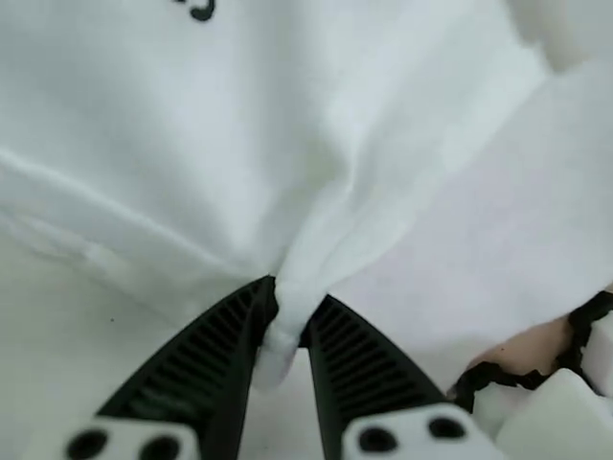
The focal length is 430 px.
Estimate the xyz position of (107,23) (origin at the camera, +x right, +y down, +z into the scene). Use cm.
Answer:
(-4.6, -4.8, 10.1)

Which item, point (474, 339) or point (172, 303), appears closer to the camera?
point (172, 303)

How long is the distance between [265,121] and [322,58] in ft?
0.072

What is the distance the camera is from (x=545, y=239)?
152 mm

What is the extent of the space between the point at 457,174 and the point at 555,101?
1.33 inches

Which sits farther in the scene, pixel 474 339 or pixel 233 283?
pixel 474 339

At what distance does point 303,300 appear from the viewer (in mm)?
124

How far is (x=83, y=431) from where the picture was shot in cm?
7.3

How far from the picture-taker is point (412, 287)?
6.09 inches

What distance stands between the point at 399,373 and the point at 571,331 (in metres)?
0.133

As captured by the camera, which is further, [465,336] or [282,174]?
[465,336]

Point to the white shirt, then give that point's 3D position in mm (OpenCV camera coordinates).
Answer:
(316,163), at (3, -19, 125)

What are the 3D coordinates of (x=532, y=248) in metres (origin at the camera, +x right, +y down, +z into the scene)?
(0.080, 0.007, 0.154)

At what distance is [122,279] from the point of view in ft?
0.444

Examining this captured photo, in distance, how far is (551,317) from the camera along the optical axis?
0.172 meters

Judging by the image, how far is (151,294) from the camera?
0.139m

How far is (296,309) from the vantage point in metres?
0.122

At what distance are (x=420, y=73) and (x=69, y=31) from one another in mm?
88
